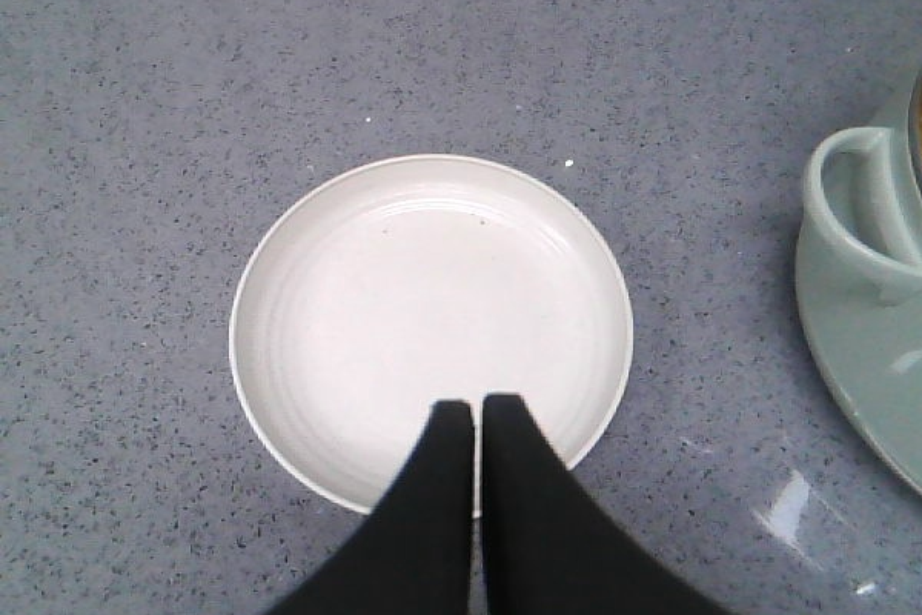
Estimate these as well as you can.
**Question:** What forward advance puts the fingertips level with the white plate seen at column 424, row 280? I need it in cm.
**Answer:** The approach-axis offset between the TCP and the white plate seen at column 424, row 280 is 27.0 cm.

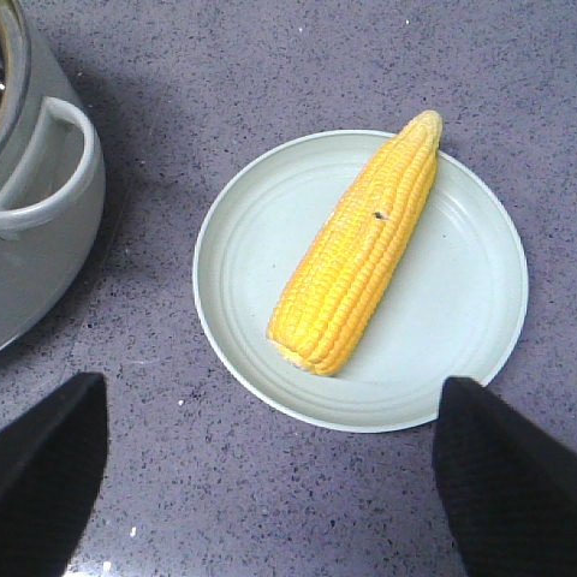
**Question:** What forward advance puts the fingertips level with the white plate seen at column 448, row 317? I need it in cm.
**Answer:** The approach-axis offset between the TCP and the white plate seen at column 448, row 317 is 22.1 cm.

